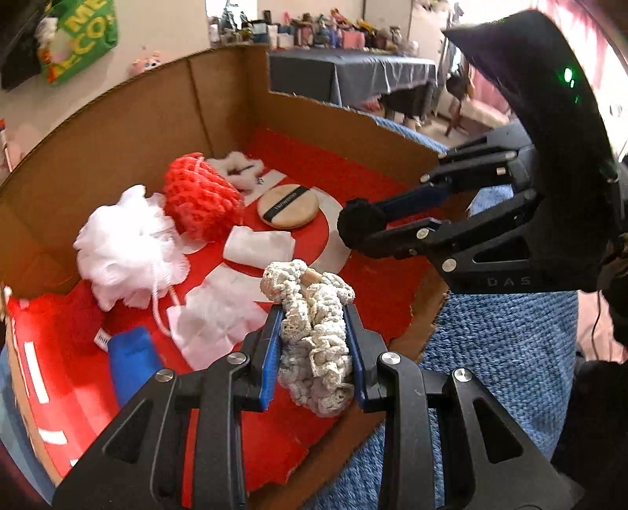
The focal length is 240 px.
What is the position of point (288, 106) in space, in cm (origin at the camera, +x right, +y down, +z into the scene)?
(-2.4, -14.8, 21.8)

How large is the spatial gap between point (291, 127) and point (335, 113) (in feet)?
0.206

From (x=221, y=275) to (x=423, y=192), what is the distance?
150 millimetres

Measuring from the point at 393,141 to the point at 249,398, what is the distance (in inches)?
7.79

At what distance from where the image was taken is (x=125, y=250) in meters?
0.119

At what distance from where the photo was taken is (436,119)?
2014 mm

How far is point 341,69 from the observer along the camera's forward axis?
64.9cm

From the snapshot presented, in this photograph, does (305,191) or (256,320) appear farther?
(305,191)

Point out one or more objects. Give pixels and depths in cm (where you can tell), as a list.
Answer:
- black ball (359, 222): 15.2 cm
- red-lined cardboard box (118, 130)
- cream crocheted scrunchie (314, 337): 8.8 cm

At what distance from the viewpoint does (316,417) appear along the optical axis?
4.41 inches

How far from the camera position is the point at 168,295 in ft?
0.509

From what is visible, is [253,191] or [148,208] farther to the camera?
[253,191]

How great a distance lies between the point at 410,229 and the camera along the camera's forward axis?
0.398ft

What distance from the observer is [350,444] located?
0.269ft

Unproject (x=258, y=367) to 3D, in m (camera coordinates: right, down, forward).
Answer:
(-0.017, 0.038, 0.072)

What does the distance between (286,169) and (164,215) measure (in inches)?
5.39

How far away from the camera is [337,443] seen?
0.087m

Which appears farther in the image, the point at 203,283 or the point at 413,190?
the point at 203,283
